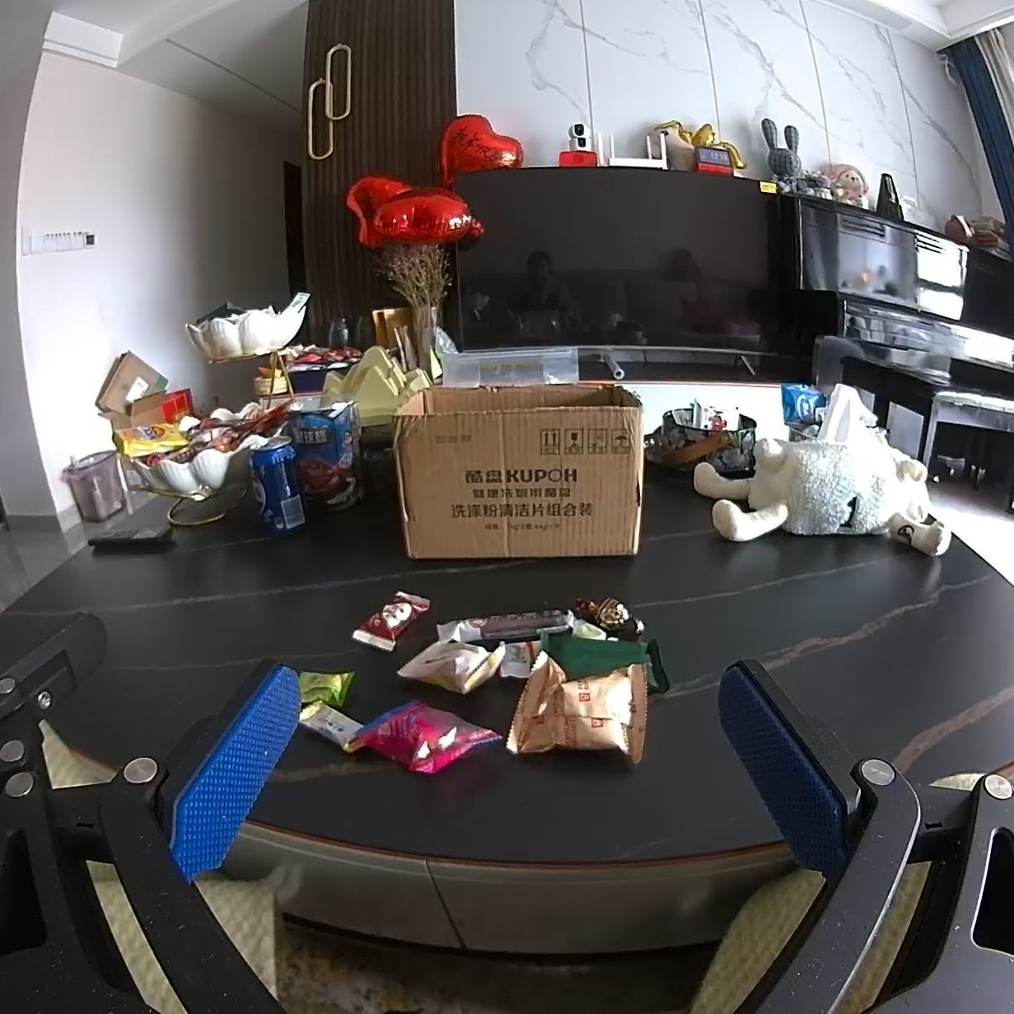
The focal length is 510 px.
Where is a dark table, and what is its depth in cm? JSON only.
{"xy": [874, 644], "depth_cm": 34.3}
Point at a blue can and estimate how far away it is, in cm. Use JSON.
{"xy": [278, 488], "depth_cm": 56.0}
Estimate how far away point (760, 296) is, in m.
1.687
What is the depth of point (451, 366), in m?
0.733
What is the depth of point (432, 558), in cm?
52.3
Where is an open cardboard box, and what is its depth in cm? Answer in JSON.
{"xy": [520, 475], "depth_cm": 46.7}
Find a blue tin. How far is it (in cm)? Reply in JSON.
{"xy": [330, 455], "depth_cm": 62.0}
